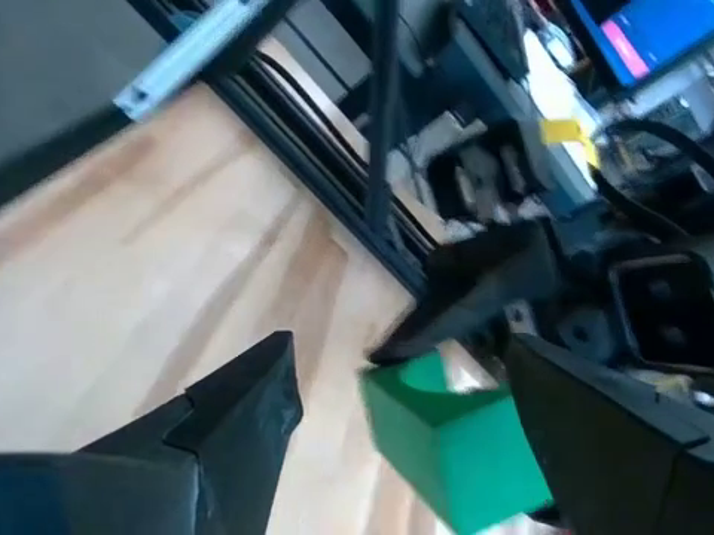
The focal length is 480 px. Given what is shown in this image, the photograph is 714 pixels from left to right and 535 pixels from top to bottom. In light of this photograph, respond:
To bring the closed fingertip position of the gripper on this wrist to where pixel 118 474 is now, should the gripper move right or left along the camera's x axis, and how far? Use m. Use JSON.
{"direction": "left", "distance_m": 0.033}

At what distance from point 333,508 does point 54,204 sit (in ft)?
0.901

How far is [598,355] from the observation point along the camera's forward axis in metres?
0.200

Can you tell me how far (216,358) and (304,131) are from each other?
0.901 feet

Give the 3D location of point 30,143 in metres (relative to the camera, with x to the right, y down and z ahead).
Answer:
(-0.203, -0.077, 0.302)

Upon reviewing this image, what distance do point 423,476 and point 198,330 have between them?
233 millimetres

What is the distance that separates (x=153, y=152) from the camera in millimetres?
373

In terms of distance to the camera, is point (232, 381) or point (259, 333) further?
point (259, 333)

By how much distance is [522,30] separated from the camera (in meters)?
0.859

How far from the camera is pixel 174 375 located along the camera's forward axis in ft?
0.995

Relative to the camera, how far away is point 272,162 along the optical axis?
1.564ft

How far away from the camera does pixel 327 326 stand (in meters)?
0.428

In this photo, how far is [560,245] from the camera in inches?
7.91

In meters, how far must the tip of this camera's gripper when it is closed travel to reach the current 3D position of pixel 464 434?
0.034

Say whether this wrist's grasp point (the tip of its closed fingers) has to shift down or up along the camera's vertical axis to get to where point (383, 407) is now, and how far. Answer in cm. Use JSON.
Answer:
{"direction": "down", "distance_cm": 2.5}

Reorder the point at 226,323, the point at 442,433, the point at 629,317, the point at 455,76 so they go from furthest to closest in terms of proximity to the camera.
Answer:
the point at 455,76
the point at 226,323
the point at 629,317
the point at 442,433

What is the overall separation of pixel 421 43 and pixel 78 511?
0.830 metres

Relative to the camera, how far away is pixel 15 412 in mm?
234

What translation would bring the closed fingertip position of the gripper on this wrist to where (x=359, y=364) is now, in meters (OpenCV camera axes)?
(-0.010, 0.069, 0.327)

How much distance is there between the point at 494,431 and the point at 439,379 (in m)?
0.036

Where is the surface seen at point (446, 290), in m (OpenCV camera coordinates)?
(0.037, 0.010, 0.199)

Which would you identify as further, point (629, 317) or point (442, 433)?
point (629, 317)

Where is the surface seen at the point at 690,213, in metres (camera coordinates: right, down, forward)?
(0.162, -0.026, 0.230)

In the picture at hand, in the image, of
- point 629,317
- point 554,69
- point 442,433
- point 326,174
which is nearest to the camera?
point 442,433

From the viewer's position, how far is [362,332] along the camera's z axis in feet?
1.511

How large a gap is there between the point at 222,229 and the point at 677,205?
30.8 centimetres
